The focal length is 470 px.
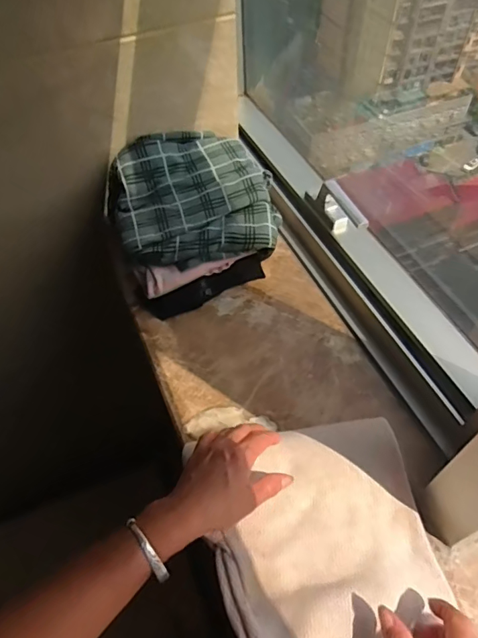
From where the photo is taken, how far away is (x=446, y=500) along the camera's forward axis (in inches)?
18.75

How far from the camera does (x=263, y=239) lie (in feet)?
2.30

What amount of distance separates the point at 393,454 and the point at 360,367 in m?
0.15

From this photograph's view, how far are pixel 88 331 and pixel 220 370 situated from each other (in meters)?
1.11

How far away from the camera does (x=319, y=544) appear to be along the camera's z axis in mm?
488

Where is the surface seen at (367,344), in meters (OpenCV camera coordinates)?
(0.184, 0.037, 0.675)

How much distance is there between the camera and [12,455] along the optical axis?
1.71 meters

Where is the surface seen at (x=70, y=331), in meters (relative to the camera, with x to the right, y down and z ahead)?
(-0.575, 0.044, 1.586)

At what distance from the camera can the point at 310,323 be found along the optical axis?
702 mm

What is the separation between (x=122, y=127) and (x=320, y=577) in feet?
2.25

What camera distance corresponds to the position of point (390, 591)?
450 mm

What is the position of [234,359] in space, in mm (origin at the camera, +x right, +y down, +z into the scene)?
(-7, 59, 667)

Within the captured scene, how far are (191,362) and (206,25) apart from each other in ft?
1.62

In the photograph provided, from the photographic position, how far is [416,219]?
75.2 centimetres

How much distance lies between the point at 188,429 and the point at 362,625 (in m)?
0.29

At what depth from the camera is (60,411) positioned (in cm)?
180.6

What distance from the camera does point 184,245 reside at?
0.70 meters

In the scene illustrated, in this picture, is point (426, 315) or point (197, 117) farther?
point (197, 117)

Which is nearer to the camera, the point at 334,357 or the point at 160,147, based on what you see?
the point at 334,357

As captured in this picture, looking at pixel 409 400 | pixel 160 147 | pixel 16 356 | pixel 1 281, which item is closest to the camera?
pixel 409 400

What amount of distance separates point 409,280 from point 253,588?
1.539 ft

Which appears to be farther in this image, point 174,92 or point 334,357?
point 174,92

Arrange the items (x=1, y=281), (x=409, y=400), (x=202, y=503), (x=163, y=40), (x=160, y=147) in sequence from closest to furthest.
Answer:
(x=202, y=503) < (x=409, y=400) < (x=163, y=40) < (x=160, y=147) < (x=1, y=281)
